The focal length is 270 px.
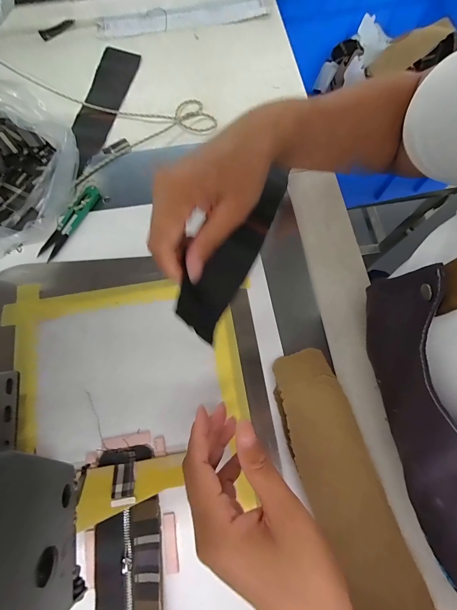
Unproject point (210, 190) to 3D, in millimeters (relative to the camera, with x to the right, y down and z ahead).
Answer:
(-13, -80, 192)

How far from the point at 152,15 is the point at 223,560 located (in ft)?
2.35

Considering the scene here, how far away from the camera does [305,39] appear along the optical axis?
568mm

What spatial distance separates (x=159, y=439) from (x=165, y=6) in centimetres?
66.1

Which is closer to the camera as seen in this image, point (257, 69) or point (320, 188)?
point (320, 188)

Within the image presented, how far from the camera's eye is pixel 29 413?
267 millimetres

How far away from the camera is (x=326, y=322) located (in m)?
0.30

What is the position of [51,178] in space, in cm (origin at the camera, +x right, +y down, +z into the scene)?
(-21.0, -15.0, 32.2)

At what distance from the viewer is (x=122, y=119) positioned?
0.39 meters

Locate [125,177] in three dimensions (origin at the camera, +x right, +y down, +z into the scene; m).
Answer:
(-0.132, -0.163, 0.348)

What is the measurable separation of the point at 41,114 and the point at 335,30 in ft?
2.02

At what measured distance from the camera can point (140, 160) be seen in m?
0.35

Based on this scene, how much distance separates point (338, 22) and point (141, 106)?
1.557 ft

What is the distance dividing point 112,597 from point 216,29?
2.405ft

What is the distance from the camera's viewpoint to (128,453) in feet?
0.84

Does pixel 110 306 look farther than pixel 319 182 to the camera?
No

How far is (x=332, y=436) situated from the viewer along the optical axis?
247mm

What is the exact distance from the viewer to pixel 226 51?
433 mm

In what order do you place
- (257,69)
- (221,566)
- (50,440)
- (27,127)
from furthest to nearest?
(257,69) > (27,127) > (50,440) > (221,566)

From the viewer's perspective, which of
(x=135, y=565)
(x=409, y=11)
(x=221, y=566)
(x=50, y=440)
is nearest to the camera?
(x=221, y=566)

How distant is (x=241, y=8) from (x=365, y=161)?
40.4 centimetres

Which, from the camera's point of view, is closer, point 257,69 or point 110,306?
point 110,306

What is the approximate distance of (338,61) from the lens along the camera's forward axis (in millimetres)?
590
